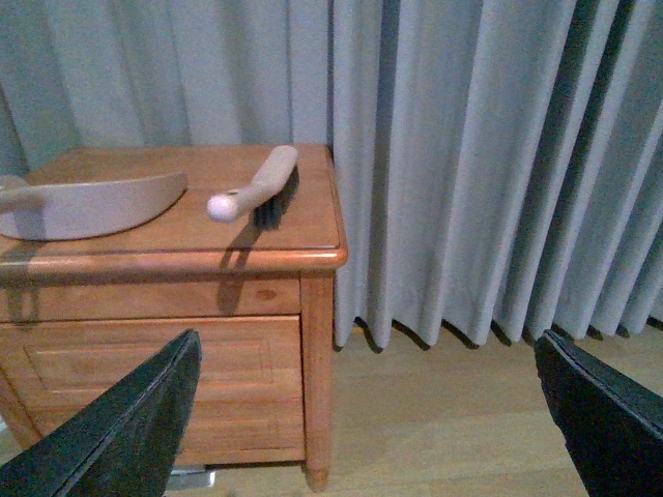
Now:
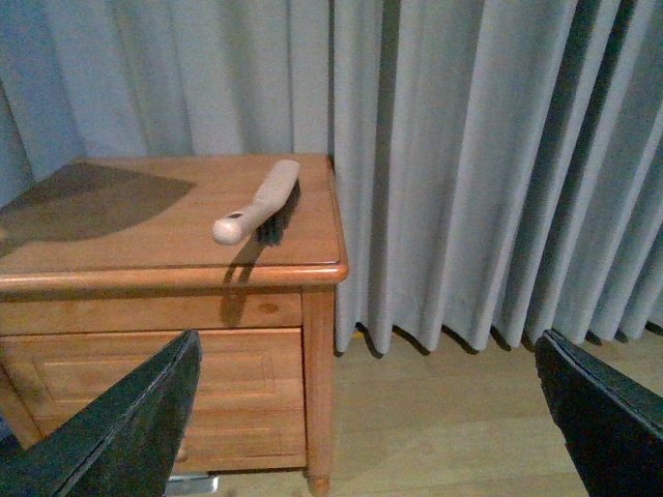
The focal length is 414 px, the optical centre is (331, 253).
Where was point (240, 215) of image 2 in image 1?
[237, 193]
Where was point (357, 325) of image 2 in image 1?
[357, 320]
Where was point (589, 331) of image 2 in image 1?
[591, 326]
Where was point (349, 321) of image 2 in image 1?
[348, 313]
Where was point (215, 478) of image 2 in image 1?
[213, 473]
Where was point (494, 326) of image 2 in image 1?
[495, 321]
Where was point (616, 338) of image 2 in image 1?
[618, 333]
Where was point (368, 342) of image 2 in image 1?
[367, 336]
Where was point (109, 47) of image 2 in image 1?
[106, 34]
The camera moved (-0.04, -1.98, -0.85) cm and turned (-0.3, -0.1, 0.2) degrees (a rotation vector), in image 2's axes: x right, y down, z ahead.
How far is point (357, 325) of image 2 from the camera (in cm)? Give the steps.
Match in image 1: (357, 320)
Lens distortion: small
Corrected for the turn = (357, 320) rotated by (0.3, 0.1, -0.2) degrees = (358, 318)
Shift in y = 318 - 325 = -7 px, too small to triangulate
Depth by eye: about 117.2 cm
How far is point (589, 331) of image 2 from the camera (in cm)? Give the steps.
Match in image 1: (591, 326)
Lens distortion: small
Corrected for the turn = (591, 326) rotated by (0.3, 0.1, -0.2) degrees = (592, 323)
Shift in y = 323 - 331 = -8 px, too small to triangulate
Depth by eye: about 120.9 cm
